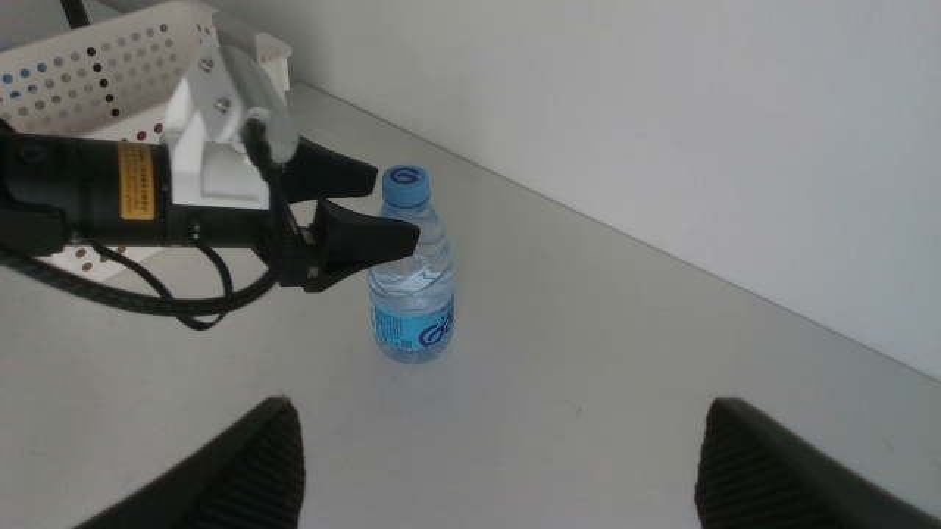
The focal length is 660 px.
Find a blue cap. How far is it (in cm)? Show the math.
Location: (406, 188)
Edge pixels: (383, 185), (428, 185)
Size in the image = 428 - 383 = 45 px
Actual size ~ 3.1 cm
Depth = focal length * actual size / size in the image = 660 * 3.1 / 45 = 45.5 cm
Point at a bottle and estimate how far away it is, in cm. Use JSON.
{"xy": [409, 281], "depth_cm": 47.1}
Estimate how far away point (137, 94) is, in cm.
70.2
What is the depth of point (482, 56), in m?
0.66
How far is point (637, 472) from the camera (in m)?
0.47
